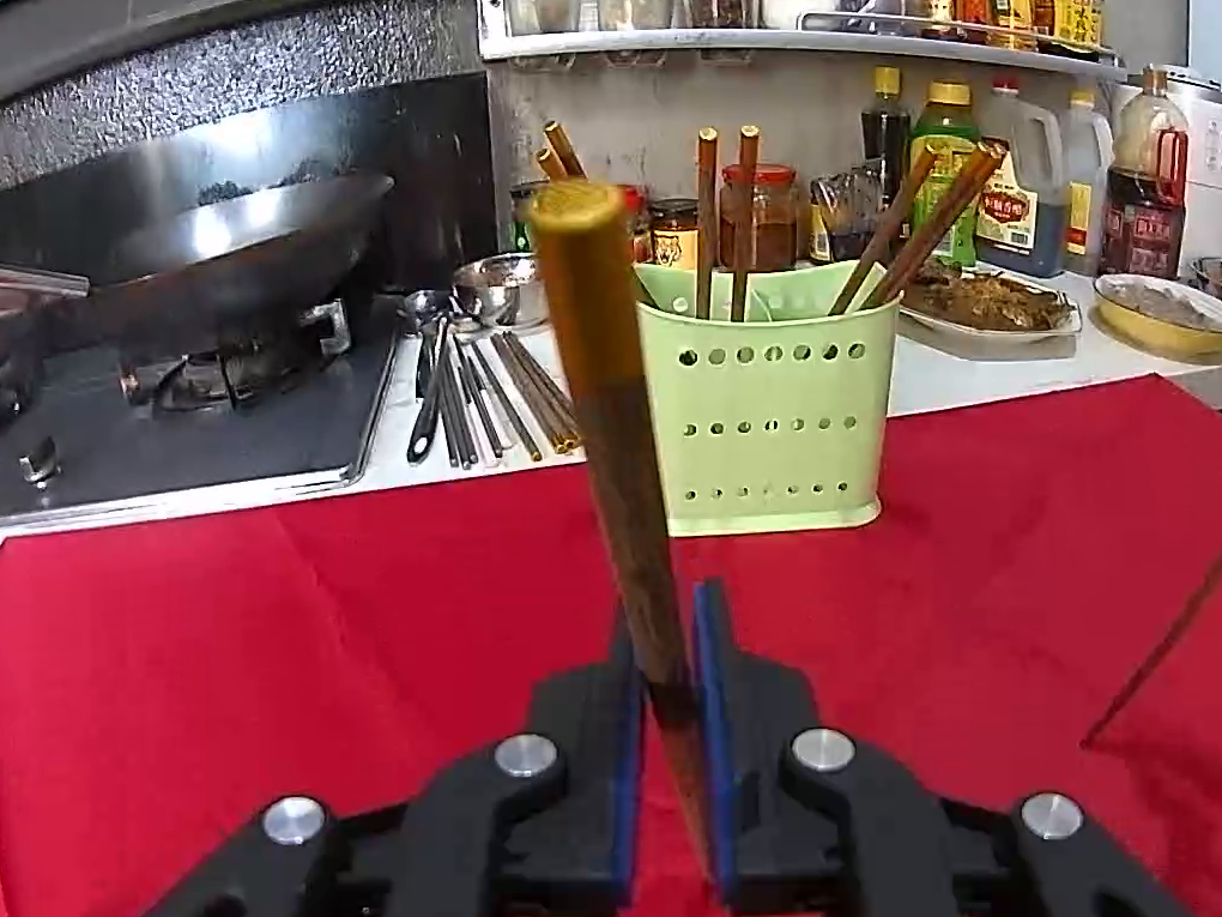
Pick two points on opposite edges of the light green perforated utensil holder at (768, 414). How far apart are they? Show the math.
True size: about 15.2 cm
Opposite edges: (767, 273), (770, 531)
Size in the image = sqrt((770 - 767)^2 + (531 - 273)^2) = 258 px
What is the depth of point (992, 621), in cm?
33.8
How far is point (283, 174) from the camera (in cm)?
73.4
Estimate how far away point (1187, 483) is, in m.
0.428
